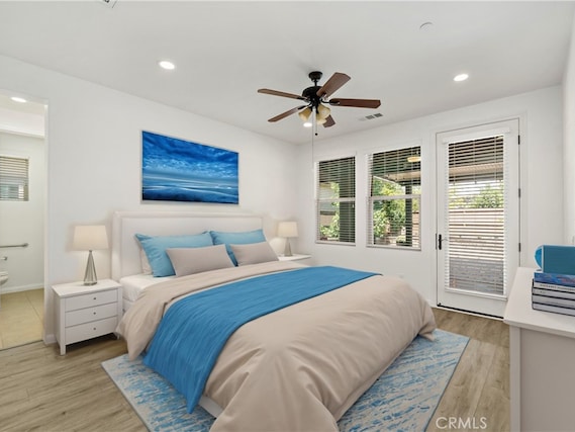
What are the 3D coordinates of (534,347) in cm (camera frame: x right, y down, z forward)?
(104, 55, 114)

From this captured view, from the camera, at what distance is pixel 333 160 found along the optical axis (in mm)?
5061

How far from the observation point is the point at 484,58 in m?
2.46

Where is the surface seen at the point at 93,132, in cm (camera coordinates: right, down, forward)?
(-208, -90, 314)

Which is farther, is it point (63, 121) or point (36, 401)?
point (63, 121)

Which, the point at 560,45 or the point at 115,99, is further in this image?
the point at 115,99

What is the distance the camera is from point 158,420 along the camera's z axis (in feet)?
5.75

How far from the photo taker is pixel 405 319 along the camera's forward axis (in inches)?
94.8

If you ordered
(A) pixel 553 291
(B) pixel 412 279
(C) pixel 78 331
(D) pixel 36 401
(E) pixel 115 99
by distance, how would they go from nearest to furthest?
1. (A) pixel 553 291
2. (D) pixel 36 401
3. (C) pixel 78 331
4. (E) pixel 115 99
5. (B) pixel 412 279

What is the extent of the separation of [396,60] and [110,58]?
260 cm

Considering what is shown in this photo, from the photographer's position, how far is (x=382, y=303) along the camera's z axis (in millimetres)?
2246

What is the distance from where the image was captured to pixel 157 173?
3630mm

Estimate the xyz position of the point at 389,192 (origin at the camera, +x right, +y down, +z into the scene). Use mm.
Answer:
(1592, -360, 4309)

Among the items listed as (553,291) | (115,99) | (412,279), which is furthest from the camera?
(412,279)

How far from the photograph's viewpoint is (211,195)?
4161 millimetres

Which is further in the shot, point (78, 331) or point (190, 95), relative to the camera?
point (190, 95)

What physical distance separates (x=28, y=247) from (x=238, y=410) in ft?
17.6

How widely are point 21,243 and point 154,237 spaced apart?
10.4 ft

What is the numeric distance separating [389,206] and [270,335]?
3309mm

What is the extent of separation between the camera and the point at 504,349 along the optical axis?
2.53 metres

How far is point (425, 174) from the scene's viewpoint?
12.7 feet

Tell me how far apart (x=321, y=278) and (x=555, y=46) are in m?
2.81

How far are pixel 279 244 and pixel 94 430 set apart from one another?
364 centimetres
